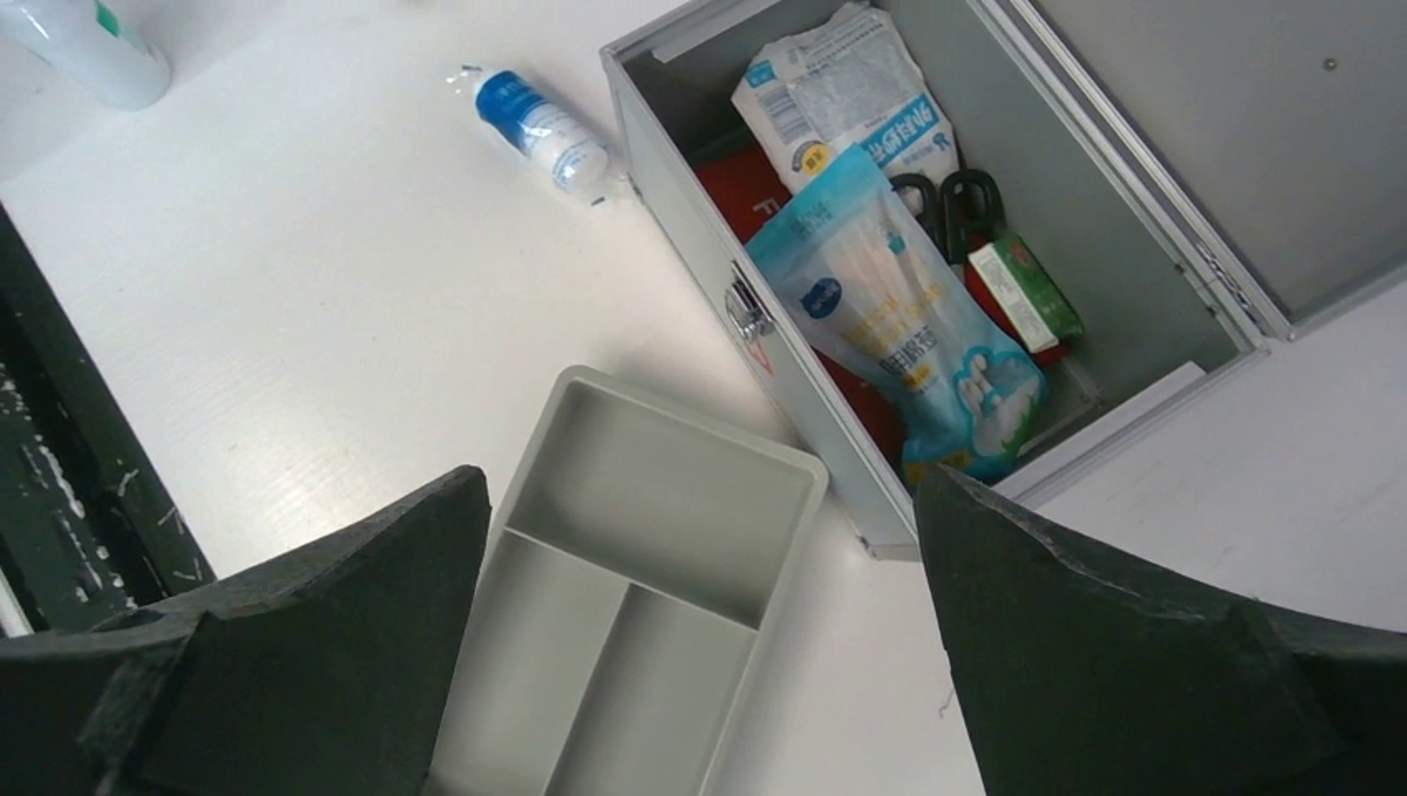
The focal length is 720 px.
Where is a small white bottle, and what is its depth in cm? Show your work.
Pixel: (540, 128)
Edge pixels: (470, 67), (610, 191)
Size in pixels = √((610 − 470)² + (191 − 67)²) = 187 px
Real size ≈ 10.8 cm
Distance = focal length × real size ÷ size in pixels = 720 × 10.8 ÷ 187 = 41.6 cm
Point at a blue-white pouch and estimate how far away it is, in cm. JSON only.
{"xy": [881, 307], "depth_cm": 33.8}
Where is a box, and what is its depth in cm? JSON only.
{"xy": [1203, 199], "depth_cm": 31.1}
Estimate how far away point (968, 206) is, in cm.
37.3
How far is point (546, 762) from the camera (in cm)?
35.2
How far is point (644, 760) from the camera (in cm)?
35.2
